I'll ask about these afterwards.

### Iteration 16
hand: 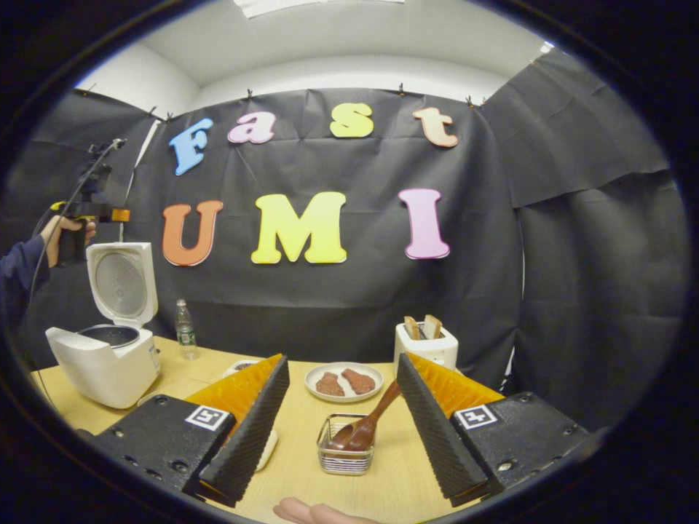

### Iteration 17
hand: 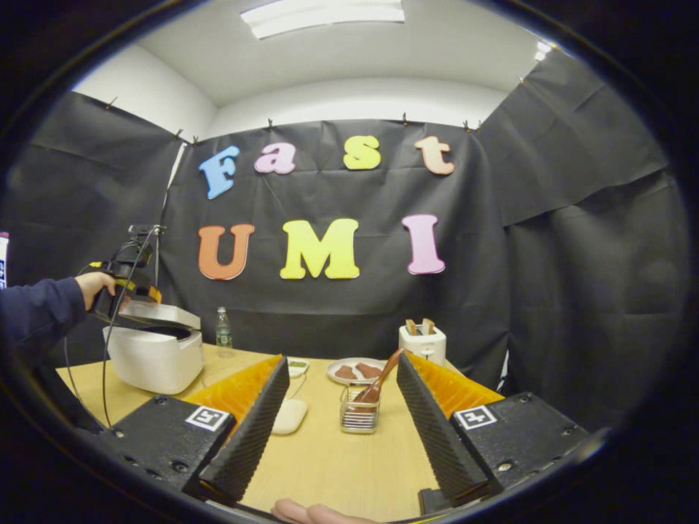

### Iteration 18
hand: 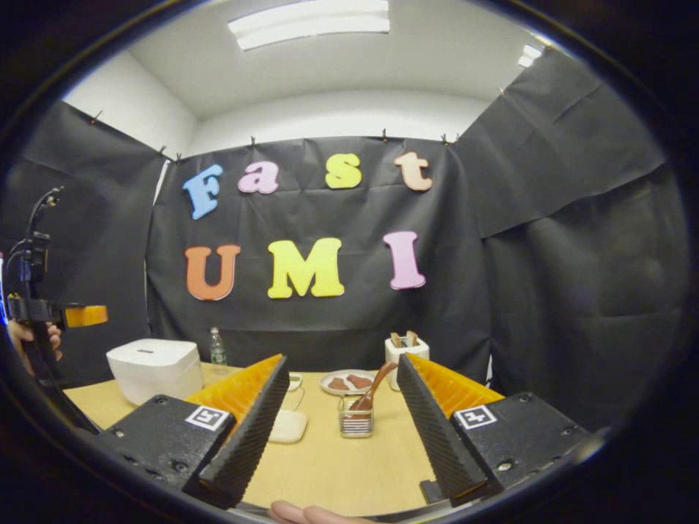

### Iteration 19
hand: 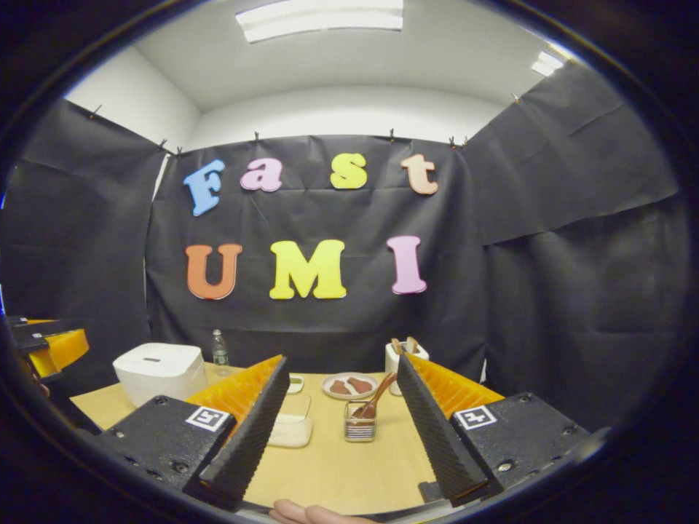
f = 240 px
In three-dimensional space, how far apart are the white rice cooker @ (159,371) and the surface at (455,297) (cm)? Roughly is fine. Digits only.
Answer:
120
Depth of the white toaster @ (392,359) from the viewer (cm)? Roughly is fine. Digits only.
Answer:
67
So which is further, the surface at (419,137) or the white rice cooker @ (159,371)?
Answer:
surface at (419,137)
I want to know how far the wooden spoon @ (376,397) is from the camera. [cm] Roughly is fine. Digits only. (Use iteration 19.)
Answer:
47
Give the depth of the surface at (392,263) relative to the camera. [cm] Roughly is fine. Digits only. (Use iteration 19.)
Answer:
107
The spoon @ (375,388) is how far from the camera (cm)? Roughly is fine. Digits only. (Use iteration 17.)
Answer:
40
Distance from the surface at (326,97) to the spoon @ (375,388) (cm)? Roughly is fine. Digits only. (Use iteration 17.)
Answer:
206
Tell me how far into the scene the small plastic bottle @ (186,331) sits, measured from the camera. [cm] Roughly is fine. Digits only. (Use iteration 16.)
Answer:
57
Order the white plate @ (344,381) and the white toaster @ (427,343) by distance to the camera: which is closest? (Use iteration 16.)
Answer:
white toaster
